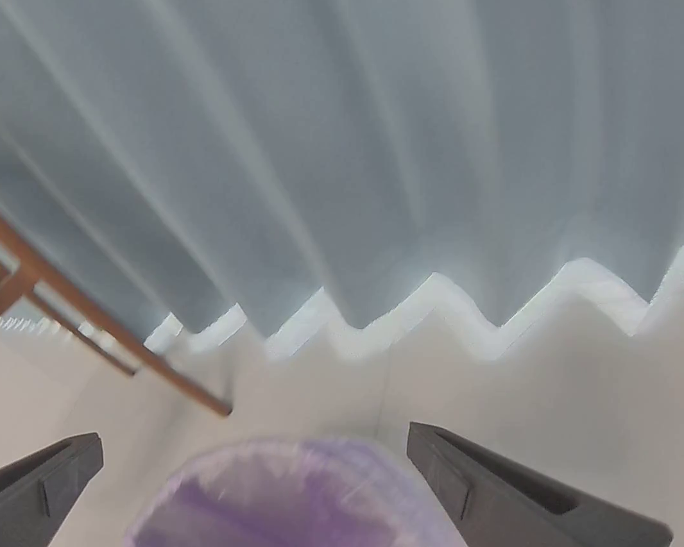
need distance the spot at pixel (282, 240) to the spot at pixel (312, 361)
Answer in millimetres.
roughly 210 millimetres
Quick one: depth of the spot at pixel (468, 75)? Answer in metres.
Around 0.249 metres.
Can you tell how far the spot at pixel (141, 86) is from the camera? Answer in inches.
Roughly 12.8 inches.
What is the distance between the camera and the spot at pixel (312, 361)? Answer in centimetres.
About 55.2 centimetres.
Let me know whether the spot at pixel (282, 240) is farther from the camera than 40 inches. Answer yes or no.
no
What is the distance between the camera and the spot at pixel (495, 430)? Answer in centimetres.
That's 38.2 centimetres.
